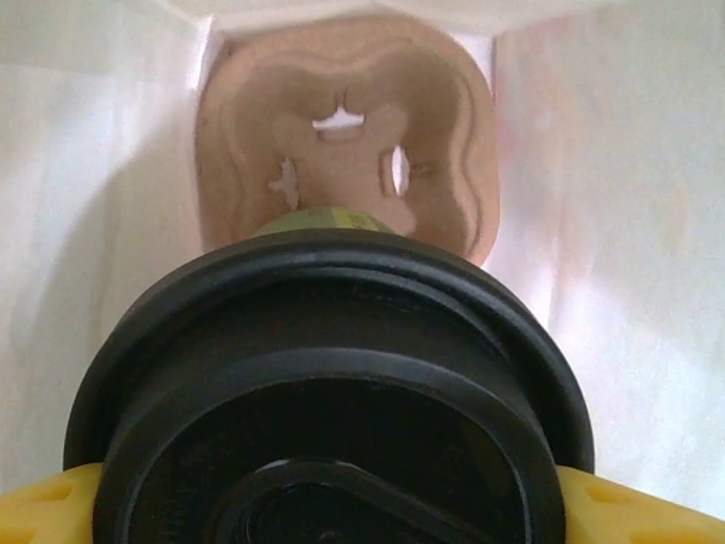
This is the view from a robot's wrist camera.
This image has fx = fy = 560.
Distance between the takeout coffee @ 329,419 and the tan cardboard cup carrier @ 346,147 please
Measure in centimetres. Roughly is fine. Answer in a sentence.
The segment joining the takeout coffee @ 329,419 and the tan cardboard cup carrier @ 346,147 has a length of 13 centimetres.
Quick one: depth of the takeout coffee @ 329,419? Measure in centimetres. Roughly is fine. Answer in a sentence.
The distance between the lens and the takeout coffee @ 329,419 is 8 centimetres.
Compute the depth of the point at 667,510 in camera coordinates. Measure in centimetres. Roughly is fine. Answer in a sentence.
Along the camera's viewing axis, the point at 667,510 is 8 centimetres out.
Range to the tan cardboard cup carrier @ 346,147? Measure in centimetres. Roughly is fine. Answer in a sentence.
The z-distance from the camera to the tan cardboard cup carrier @ 346,147 is 19 centimetres.
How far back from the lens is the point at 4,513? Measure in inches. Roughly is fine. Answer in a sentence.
The estimated depth of the point at 4,513 from the camera is 3 inches.
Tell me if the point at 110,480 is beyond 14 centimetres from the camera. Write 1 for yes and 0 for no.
0
